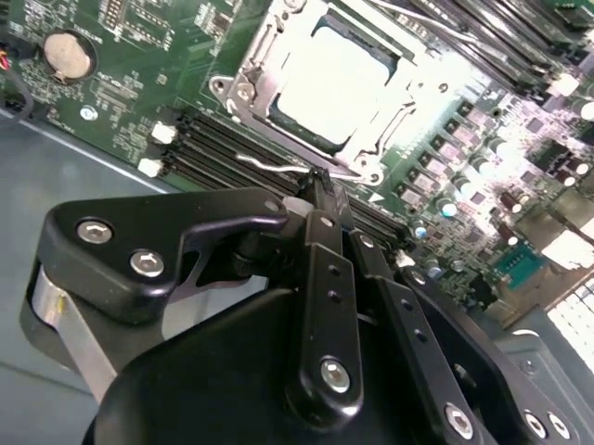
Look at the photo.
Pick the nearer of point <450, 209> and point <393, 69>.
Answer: point <393, 69>
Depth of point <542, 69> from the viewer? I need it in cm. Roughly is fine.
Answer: 17 cm
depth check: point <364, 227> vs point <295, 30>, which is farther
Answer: point <364, 227>
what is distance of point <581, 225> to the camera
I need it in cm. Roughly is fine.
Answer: 19 cm
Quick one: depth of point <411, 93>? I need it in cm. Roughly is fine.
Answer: 18 cm
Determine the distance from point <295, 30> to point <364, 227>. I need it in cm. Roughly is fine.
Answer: 11 cm
